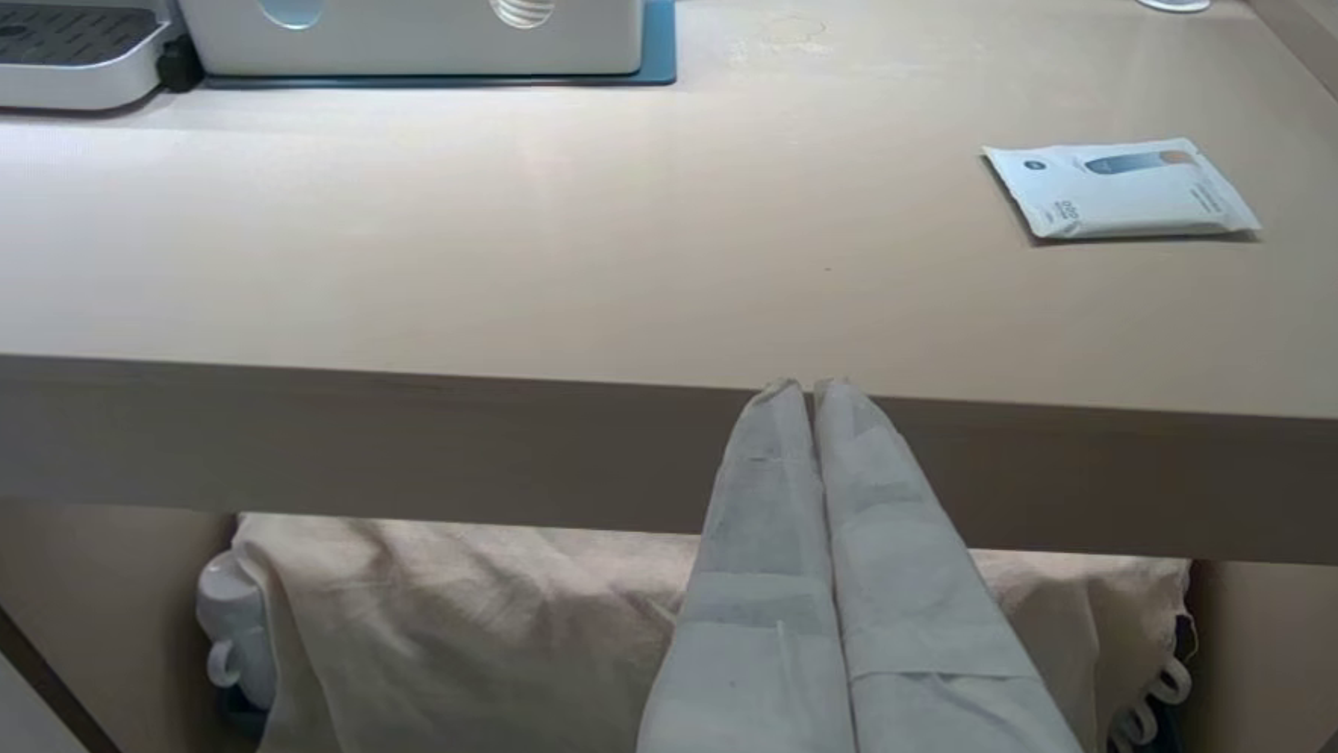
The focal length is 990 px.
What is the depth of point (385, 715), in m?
0.78
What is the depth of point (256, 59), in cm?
60.9
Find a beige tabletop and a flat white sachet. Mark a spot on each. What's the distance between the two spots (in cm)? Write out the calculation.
Beige tabletop: at (513, 261), depth: about 48.1 cm
Flat white sachet: at (1119, 188), depth: about 53.3 cm
Offset in the image plane: about 32.0 cm
Depth offset = 53.3 - 48.1 = 5.2 cm
Distance = sqrt(offset in the image plane^2 + depth offset^2) = sqrt(32.0^2 + 5.2^2) = 32.4 cm
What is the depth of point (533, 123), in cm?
58.9
